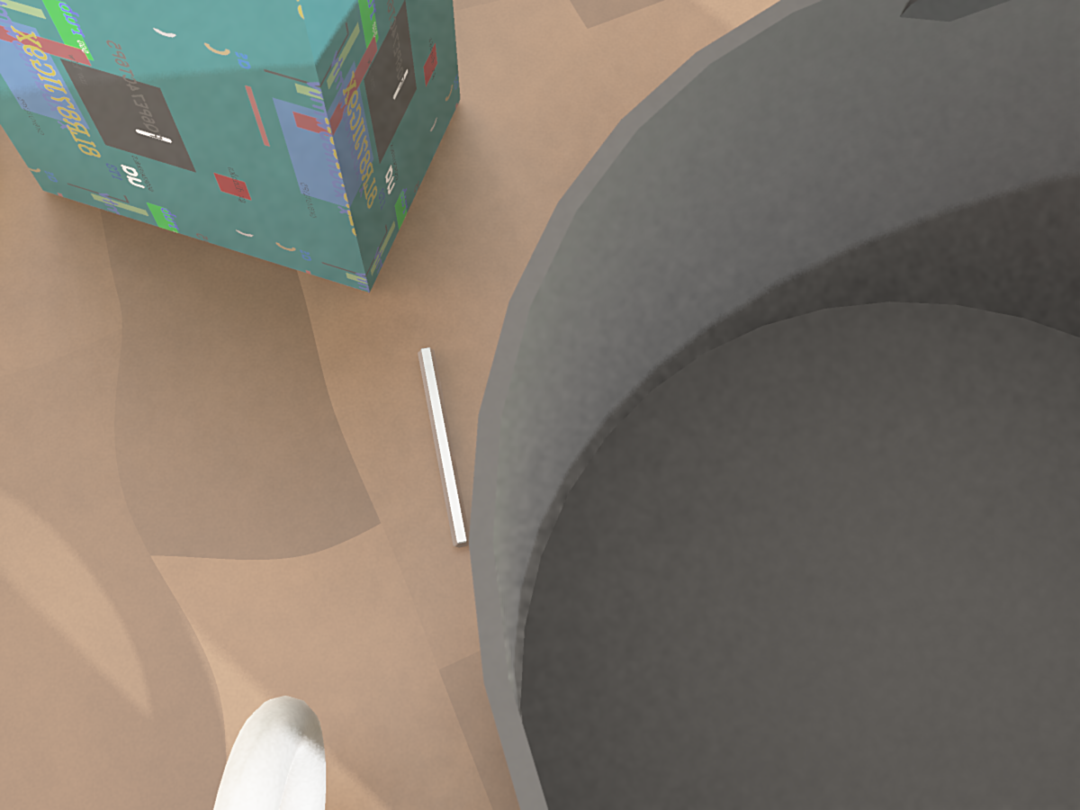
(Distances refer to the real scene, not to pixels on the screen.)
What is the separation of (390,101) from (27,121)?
8.6 centimetres

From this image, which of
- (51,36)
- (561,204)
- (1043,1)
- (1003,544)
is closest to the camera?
(561,204)

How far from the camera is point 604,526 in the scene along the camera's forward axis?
0.26 metres

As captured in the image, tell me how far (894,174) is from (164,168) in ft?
0.53

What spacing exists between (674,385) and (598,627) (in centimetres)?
6.1

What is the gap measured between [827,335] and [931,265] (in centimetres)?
2.9

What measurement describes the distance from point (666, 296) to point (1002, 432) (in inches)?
3.72

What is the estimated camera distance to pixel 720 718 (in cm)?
24.6

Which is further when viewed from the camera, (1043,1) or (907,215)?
(907,215)

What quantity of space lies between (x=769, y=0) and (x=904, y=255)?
10.5 cm

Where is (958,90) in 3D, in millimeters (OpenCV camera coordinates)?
(78, -59, 218)

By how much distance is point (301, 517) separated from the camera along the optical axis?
0.27 m

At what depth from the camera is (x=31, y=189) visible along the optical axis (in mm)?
304

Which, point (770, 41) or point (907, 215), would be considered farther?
point (907, 215)

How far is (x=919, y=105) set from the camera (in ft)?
0.72

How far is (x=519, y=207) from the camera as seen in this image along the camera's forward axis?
0.995 ft

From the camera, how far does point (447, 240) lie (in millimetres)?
299

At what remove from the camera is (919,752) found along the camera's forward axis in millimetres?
243

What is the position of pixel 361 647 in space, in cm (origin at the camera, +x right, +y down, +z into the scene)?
(-3.9, 5.3, 25.5)

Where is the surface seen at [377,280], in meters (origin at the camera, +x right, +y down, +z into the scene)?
(-0.041, -0.031, 0.294)

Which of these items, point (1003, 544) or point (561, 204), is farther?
point (1003, 544)

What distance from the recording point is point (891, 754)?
9.57 inches

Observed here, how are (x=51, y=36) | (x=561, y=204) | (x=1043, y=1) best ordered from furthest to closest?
(x=51, y=36) > (x=1043, y=1) > (x=561, y=204)
